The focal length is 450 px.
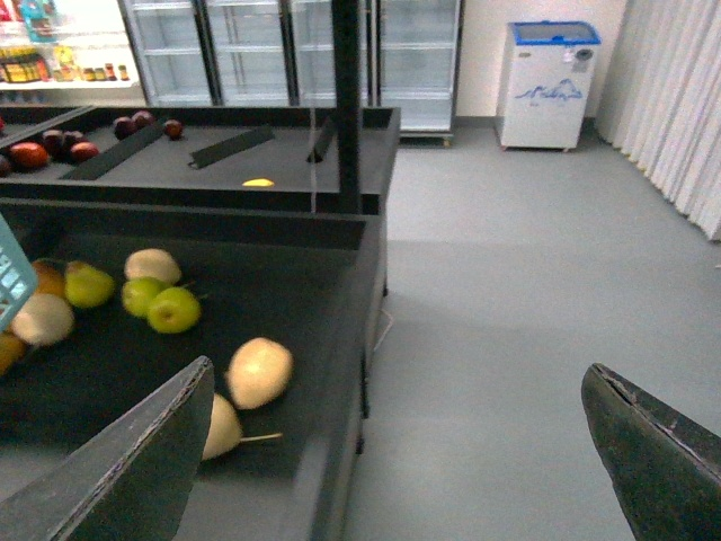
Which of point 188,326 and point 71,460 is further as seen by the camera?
point 188,326

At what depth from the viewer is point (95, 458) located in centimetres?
6.8

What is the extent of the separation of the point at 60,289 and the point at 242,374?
0.41 metres

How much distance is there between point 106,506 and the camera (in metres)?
0.06

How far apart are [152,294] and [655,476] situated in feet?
2.55

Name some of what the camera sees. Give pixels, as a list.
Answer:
- black post (347, 102)
- small bright-yellow oval fruit (257, 182)
- white freezer (549, 85)

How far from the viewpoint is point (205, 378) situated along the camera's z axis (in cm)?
9.4

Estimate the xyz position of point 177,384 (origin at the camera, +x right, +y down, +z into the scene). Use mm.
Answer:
(-35, 21, 86)

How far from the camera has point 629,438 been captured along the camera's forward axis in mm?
84

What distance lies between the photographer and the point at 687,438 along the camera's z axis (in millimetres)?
74

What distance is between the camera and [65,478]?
0.212ft

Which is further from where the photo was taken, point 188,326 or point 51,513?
point 188,326

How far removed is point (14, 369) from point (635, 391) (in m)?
0.83

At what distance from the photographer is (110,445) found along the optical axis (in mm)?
71

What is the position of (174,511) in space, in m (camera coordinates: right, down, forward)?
(-0.035, 0.044, 0.083)

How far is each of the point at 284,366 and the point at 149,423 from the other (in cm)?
55.5

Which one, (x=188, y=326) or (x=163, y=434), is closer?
(x=163, y=434)

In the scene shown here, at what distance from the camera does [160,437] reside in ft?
0.25
